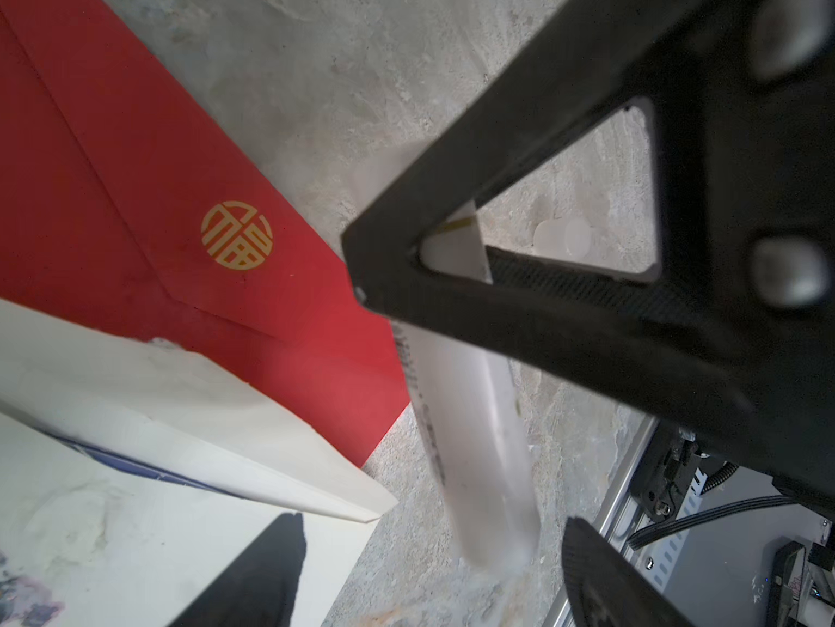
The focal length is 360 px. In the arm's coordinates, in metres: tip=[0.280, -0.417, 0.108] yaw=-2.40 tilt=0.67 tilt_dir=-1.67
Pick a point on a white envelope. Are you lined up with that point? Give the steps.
White envelope: at (99, 483)
Going straight down, the gripper lands at: (331, 428)
Error right in the image ≈ -0.085 m
Error up in the image ≈ -0.005 m
Image right, in the arm's axes = (cos(yaw), sin(yaw)) = (cos(-2.40), sin(-2.40)) = (-0.737, -0.675)
Image up, in the arm's axes = (-sin(yaw), cos(yaw)) = (0.675, -0.737)
Move = error right × image right + error up × image up = -0.085 × (-0.737, -0.675) + (-0.005) × (0.675, -0.737) = (0.059, 0.061) m
Goal = tip + move = (0.280, -0.417) + (0.059, 0.061) = (0.339, -0.356) m
Distance to move = √(0.059² + 0.061²) = 0.085 m
Lined up (within 0.02 m)? 0.085 ≥ 0.02, so no
